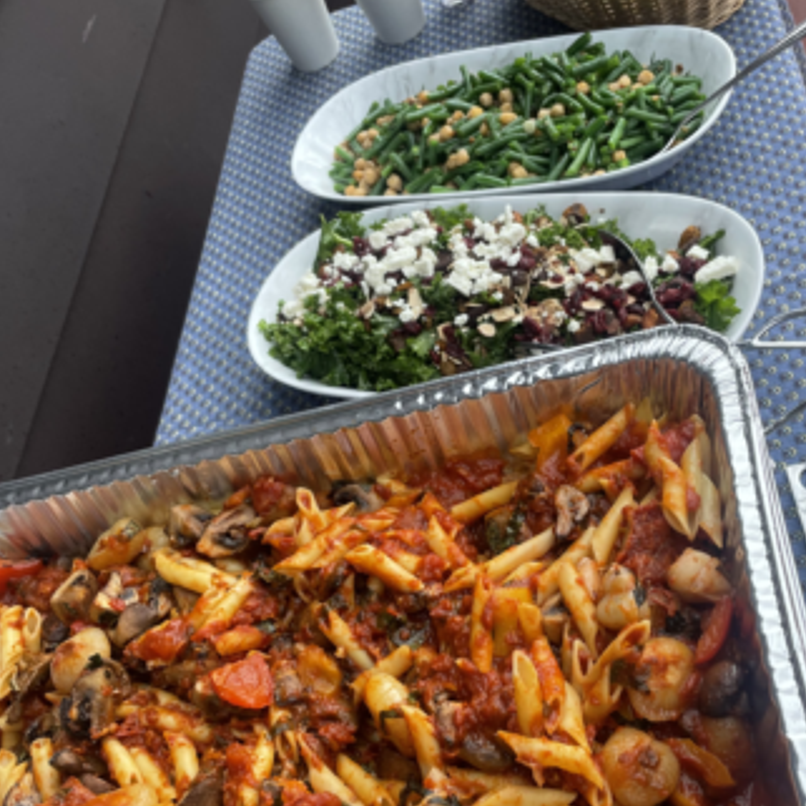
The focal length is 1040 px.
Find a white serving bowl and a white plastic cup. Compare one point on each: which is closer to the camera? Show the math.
White serving bowl: pixel (488, 207), depth ~ 80.4 cm
White plastic cup: pixel (300, 21), depth ~ 98.9 cm
Comparison: 80.4 < 98.9
Closer: white serving bowl
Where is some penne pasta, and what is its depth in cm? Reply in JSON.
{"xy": [523, 802], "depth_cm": 53.7}
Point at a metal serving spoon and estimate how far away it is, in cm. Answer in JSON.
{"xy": [749, 69], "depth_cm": 77.4}
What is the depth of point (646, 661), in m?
0.56
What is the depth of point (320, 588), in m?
0.63
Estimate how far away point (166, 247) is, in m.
1.24
